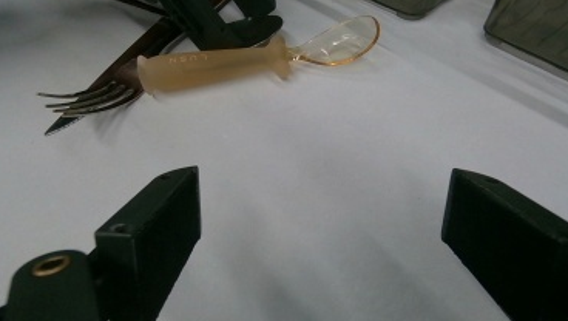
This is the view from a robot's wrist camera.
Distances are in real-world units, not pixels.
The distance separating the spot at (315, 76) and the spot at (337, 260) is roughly 0.101 meters.
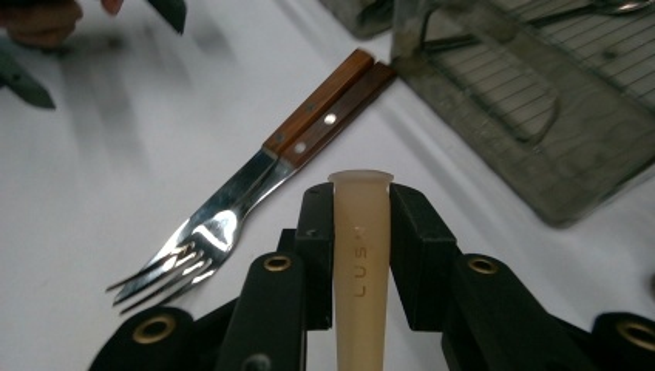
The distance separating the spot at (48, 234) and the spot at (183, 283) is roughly 0.091 meters.
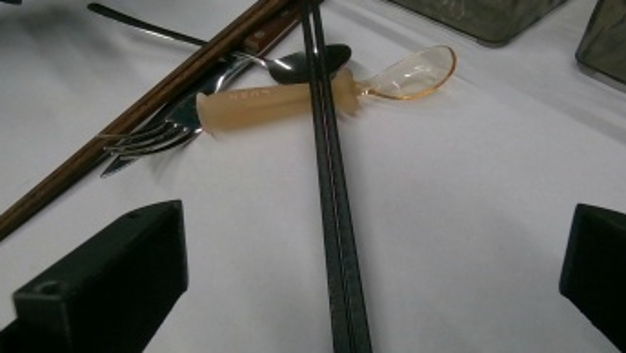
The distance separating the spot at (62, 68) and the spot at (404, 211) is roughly 0.255 meters.
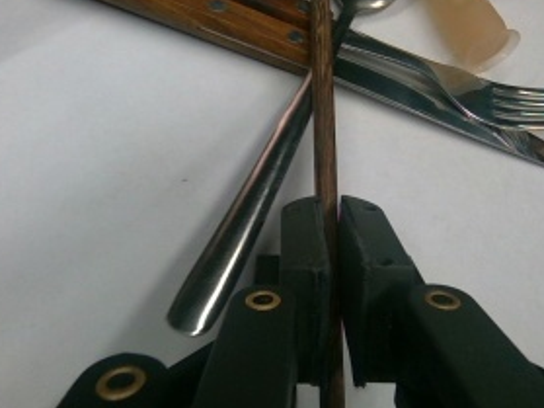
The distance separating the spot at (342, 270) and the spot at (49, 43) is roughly 0.120 meters.
